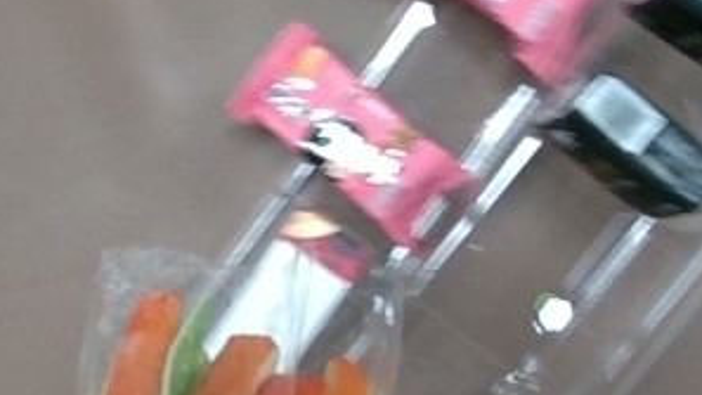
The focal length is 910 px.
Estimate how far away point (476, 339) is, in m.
0.541
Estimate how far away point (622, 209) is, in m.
0.526
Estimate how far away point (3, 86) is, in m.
0.546
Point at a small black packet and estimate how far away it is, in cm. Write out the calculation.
Position in the image: (613, 131)
Opposite edges: (609, 186), (666, 116)
Span in pixels = √((666 - 609)² + (186 - 116)²) = 90 px
Actual span ≈ 3.9 cm
Depth = focal length × actual span / span in pixels = 910 × 3.9 / 90 = 39.4 cm
